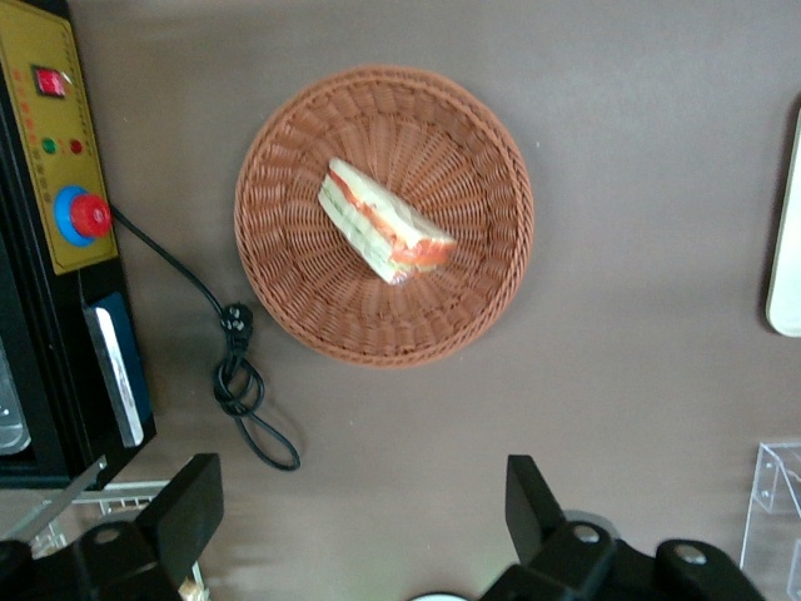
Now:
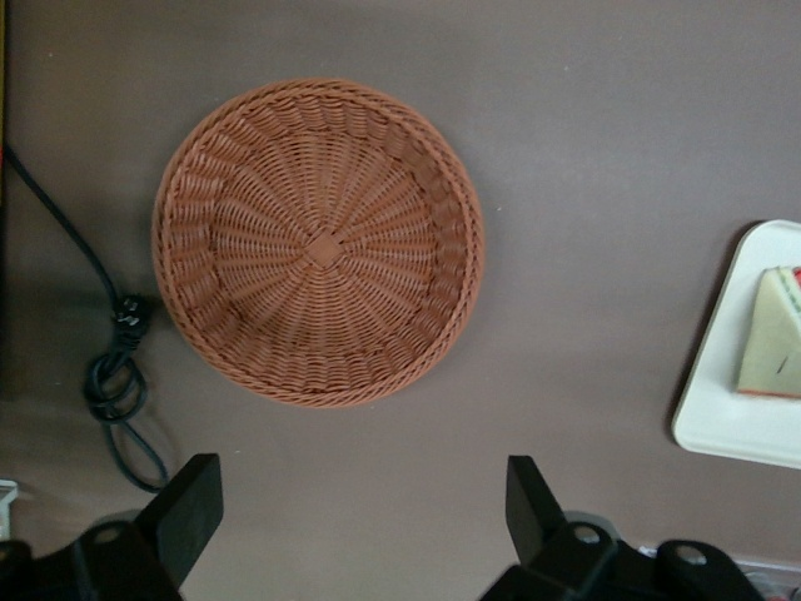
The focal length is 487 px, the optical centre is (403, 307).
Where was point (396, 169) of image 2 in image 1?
[431, 133]
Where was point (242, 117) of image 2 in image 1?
[287, 124]
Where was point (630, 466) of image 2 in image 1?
[729, 365]
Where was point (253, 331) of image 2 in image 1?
[340, 311]
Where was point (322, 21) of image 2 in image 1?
[334, 18]
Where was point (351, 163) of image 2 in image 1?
[390, 139]
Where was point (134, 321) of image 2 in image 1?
[240, 325]
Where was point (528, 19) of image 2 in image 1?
out of view
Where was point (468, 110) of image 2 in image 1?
[486, 59]
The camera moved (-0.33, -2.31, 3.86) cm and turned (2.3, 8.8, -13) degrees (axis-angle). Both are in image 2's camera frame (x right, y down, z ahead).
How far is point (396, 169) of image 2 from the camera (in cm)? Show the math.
Match in image 1: (431, 133)
Lens distortion: small
With the camera's turn undone = (431, 133) rotated by (-2.3, -8.8, 13) degrees = (393, 157)
Disparity in y = 157 − 169 = -12 px
Pixels from centre = 157 − 307 = -150 px
Depth = (focal length × move down − pixels from centre × move ahead) / disparity = (487 × (-2.31) − (-150) × 3.86) / (-12) = (-1124.97 − (-579)) / (-12) = -545.97 / (-12) = 45.5 cm
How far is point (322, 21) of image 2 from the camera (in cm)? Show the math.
Match in image 1: (334, 18)
Lens distortion: small
With the camera's turn undone = (334, 18) rotated by (-2.3, -8.8, 13) degrees = (324, 21)
Disparity in x = 324 − 322 = 2 px, too small to triangulate
Estimated depth ≈ 43.5 cm
